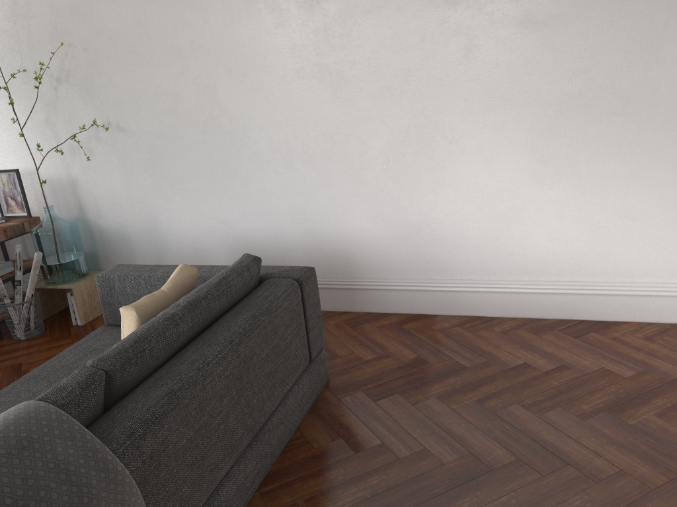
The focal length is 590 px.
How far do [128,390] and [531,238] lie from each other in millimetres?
2464

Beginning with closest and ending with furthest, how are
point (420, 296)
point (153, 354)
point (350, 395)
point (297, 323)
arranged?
point (153, 354) → point (297, 323) → point (350, 395) → point (420, 296)

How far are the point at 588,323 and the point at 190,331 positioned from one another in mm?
2387

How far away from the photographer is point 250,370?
2.31 m

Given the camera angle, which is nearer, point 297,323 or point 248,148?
point 297,323

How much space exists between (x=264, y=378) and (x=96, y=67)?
2779mm

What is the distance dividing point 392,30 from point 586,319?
2.05 meters

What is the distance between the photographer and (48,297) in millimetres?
4491

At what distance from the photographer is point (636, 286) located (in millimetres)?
3359

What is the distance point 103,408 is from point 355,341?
1.89 m

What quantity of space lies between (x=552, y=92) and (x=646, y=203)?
0.80m

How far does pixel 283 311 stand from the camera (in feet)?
8.56

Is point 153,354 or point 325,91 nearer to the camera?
point 153,354

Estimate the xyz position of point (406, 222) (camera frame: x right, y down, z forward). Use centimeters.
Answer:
(43, -27, 369)

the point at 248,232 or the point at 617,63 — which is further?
the point at 248,232

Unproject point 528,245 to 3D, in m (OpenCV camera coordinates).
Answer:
(1.13, -0.12, 3.49)

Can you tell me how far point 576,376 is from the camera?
292 cm

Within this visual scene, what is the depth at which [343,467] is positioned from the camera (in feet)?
7.99

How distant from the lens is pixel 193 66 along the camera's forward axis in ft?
12.4

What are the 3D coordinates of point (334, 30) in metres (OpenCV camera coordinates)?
(-0.03, -1.38, 3.43)

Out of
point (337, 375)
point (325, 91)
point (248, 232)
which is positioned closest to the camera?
point (337, 375)

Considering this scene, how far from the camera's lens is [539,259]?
11.5ft

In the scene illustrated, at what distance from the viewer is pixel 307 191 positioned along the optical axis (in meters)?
3.83
